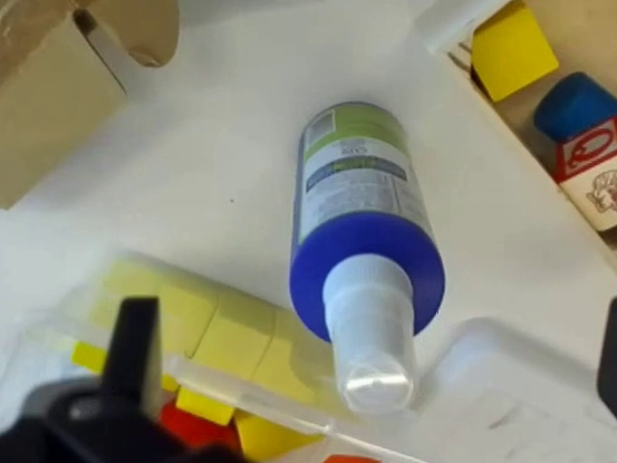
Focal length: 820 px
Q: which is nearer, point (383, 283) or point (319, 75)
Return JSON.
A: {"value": "point (383, 283)"}
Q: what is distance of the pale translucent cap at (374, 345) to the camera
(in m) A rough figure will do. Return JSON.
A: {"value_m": 0.24}
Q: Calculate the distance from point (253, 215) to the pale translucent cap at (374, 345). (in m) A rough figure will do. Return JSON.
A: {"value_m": 0.19}
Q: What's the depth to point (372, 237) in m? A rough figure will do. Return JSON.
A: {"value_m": 0.26}
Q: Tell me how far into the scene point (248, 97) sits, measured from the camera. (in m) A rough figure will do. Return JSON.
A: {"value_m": 0.39}
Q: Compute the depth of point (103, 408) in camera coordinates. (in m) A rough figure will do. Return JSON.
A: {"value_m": 0.11}
